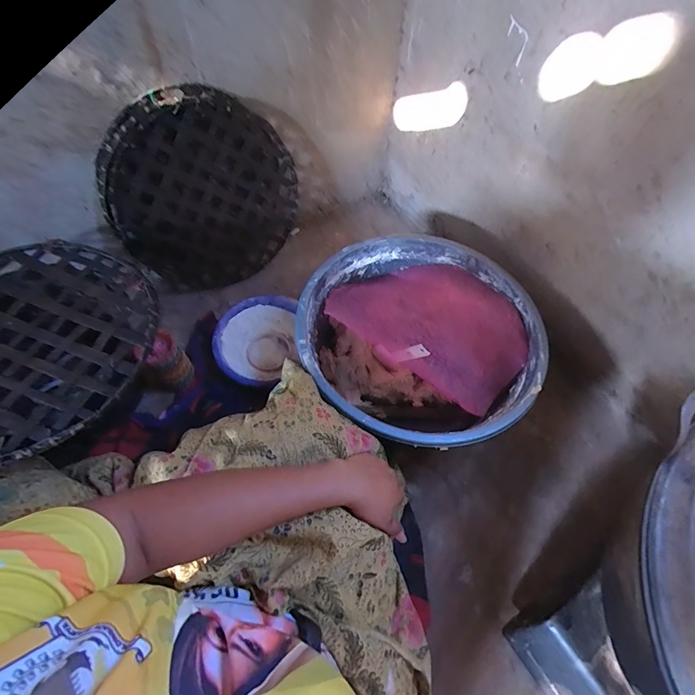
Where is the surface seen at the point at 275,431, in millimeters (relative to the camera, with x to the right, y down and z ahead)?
(-88, 102, 452)

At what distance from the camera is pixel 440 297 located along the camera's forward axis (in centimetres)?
69.9

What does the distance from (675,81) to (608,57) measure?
93 mm

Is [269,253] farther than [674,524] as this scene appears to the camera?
Yes

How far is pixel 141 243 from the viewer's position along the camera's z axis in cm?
75.4

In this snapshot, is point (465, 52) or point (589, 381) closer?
point (465, 52)

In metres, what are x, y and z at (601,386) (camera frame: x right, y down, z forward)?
(0.520, 0.079, 0.764)

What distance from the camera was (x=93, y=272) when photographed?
60.3cm

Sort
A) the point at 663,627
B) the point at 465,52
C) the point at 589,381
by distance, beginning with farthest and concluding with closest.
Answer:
the point at 589,381 → the point at 465,52 → the point at 663,627

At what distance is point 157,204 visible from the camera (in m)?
0.711

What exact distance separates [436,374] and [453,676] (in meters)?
0.441

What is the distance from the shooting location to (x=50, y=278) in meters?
0.603

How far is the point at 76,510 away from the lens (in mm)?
289

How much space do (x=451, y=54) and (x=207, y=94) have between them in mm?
456

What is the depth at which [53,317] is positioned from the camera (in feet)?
1.826

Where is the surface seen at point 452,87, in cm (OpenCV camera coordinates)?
(20.5, -50.8, 72.8)

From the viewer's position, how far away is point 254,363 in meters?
0.766

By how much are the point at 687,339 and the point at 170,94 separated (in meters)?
0.916

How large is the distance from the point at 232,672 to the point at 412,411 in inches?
19.86

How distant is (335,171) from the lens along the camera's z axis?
941mm

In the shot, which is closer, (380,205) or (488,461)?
(488,461)

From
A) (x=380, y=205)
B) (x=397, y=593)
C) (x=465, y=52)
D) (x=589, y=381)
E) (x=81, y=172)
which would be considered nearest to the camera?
(x=397, y=593)

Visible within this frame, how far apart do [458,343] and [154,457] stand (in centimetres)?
50.7
